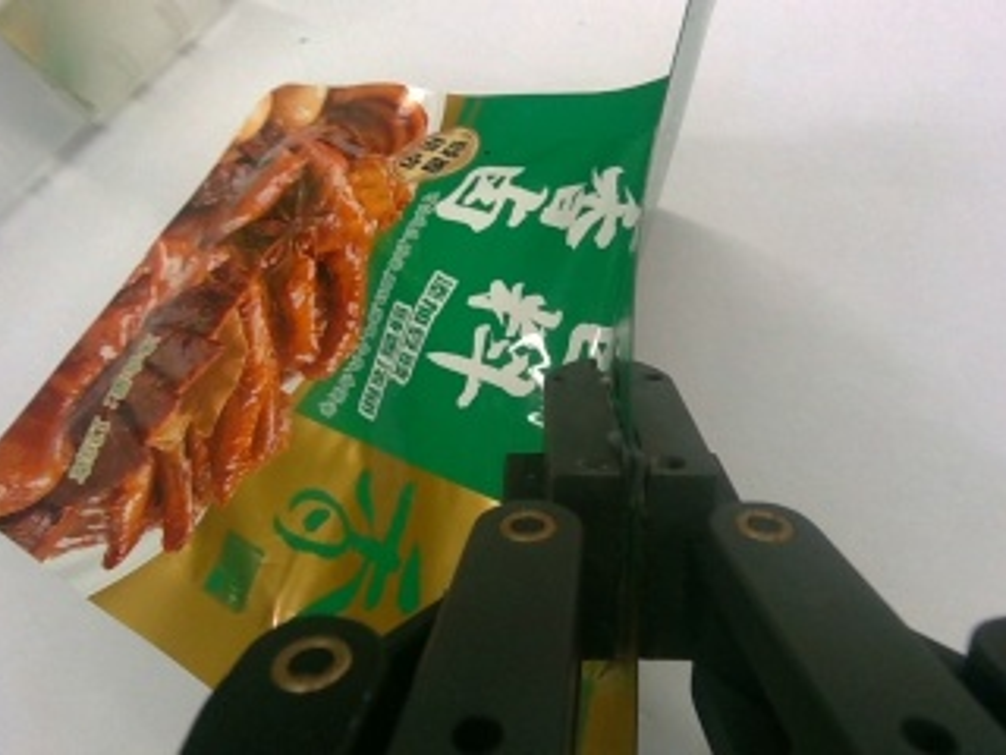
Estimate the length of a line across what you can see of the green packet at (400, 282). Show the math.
Physical size ≈ 18.1 cm
Edges: (132, 627), (548, 94)
Size in the image = √((548 − 132)² + (627 − 94)²) = 676 px
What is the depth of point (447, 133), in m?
0.204
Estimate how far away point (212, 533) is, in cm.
16.3
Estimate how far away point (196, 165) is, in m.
0.231
